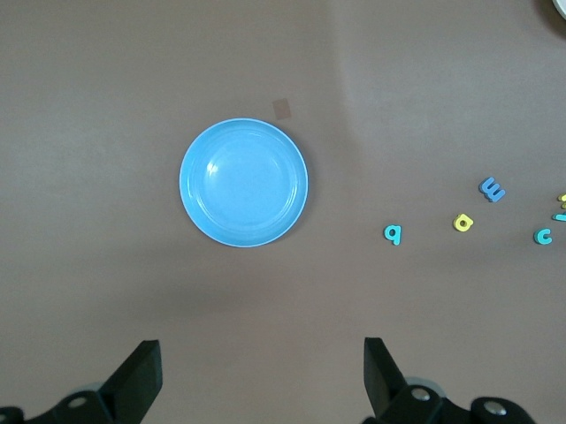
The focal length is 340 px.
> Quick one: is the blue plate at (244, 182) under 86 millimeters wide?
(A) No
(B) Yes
(A)
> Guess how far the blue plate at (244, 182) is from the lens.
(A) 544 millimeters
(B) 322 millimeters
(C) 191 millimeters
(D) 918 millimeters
(A)
